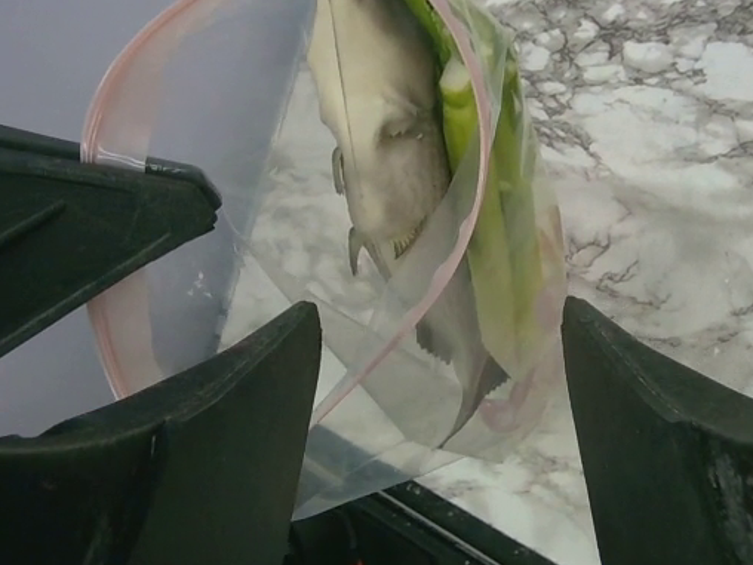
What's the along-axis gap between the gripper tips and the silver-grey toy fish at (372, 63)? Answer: 0.071 metres.
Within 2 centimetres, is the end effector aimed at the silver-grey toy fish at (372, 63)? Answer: No.
